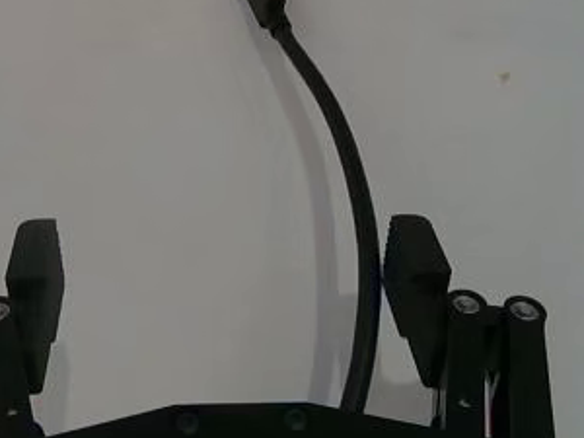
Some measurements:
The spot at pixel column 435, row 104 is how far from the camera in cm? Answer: About 21.7 cm from the camera.
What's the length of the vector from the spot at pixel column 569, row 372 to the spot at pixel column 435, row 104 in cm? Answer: Just about 7.7 cm.
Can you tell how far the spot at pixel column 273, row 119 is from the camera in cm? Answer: The camera is 22.4 cm from the spot at pixel column 273, row 119.
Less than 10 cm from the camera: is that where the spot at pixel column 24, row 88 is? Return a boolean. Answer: false
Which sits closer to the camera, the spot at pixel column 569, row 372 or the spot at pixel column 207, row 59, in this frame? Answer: The closer one is the spot at pixel column 569, row 372.
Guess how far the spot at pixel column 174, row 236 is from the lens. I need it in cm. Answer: I'd say 21.4 cm.
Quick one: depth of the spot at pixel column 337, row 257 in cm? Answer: It's about 20.5 cm away.
